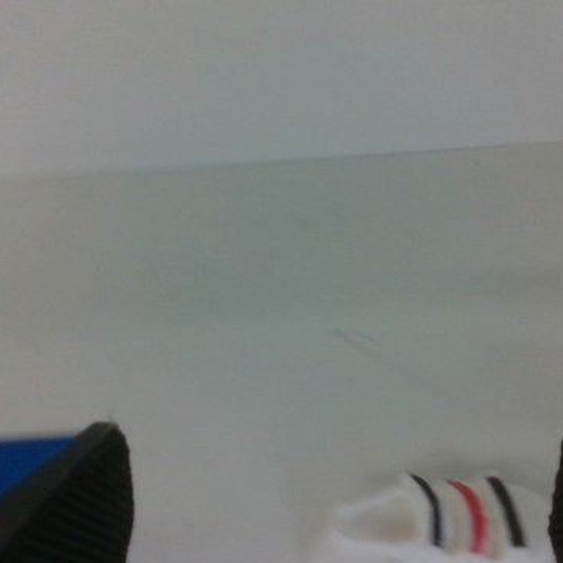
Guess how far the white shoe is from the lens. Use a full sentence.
The white shoe lies at roughly 38.7 cm from the camera.
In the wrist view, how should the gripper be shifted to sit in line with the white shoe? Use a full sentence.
Centering the claw on the white shoe means moving it 8.2 cm to the right and 18.7 cm down.
